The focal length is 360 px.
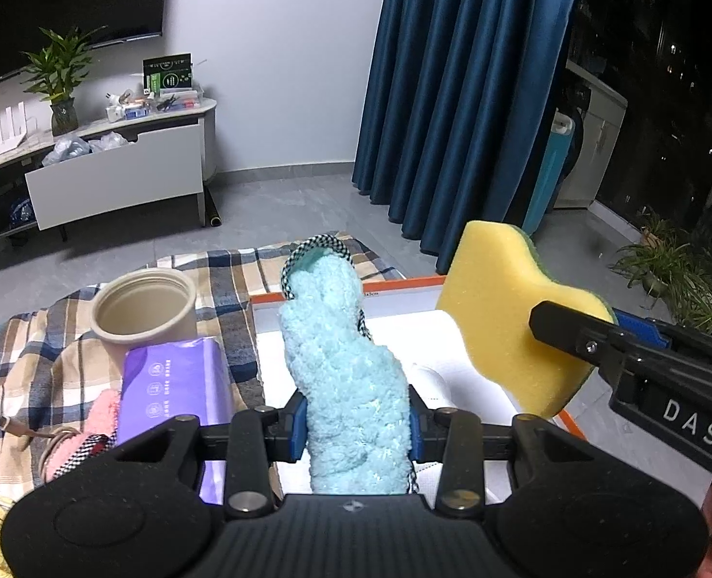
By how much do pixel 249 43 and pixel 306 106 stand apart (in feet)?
1.400

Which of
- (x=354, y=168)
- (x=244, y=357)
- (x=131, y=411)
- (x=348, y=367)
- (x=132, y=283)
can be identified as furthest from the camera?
(x=354, y=168)

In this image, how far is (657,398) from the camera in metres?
0.082

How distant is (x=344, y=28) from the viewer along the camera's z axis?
52.24 inches

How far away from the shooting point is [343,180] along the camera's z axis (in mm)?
1788

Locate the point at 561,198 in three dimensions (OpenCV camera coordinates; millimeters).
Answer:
(1299, -592, 1972)

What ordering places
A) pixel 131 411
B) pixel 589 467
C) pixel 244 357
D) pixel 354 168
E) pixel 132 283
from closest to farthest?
pixel 589 467
pixel 131 411
pixel 132 283
pixel 244 357
pixel 354 168

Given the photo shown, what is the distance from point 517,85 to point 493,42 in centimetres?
15.7

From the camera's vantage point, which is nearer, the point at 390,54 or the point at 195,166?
the point at 195,166

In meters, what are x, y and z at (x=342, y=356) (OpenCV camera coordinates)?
(-0.005, 0.024, 0.127)

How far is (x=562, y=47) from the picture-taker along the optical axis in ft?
2.085

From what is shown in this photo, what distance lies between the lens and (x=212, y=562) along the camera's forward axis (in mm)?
41

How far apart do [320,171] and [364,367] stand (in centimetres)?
179.6

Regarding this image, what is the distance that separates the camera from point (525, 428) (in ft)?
0.272

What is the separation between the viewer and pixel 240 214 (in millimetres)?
1399

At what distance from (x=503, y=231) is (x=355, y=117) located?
1703mm

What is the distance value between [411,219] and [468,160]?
15.30 inches

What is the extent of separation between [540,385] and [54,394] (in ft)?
1.329

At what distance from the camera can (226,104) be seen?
1.360 metres

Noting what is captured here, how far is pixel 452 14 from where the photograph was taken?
939mm

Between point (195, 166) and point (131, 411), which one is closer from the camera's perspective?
point (131, 411)

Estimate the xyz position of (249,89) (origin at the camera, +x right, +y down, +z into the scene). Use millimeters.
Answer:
(-461, -885, 1360)

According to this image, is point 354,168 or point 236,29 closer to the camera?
point 236,29
